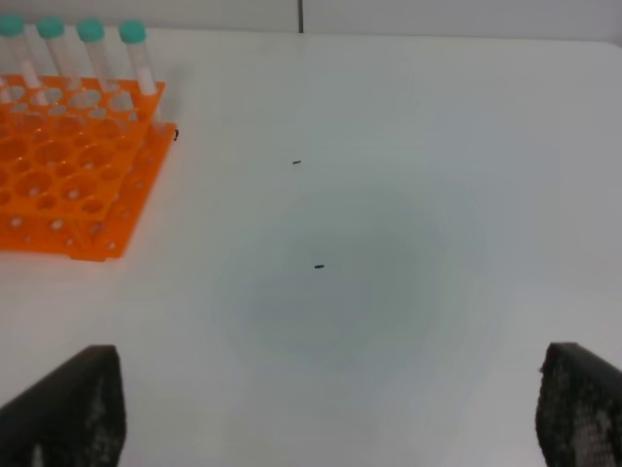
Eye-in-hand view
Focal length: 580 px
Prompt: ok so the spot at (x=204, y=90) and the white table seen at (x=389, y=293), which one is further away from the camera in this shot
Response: spot at (x=204, y=90)

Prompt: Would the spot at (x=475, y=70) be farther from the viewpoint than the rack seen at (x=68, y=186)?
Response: yes

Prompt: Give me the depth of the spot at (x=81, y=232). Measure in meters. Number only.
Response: 0.448

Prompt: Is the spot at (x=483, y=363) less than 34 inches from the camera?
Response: yes

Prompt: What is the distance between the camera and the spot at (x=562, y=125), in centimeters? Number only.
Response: 56.5

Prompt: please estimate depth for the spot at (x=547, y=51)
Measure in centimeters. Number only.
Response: 64.8

